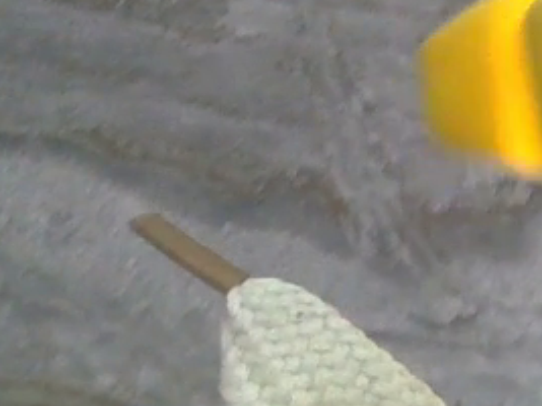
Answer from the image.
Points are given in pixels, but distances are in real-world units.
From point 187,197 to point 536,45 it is 0.280 m.
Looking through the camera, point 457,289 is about 0.371 m away.
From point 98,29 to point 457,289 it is 0.204 m.
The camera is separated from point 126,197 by 0.325 m.
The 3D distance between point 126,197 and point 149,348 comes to 0.066 m.
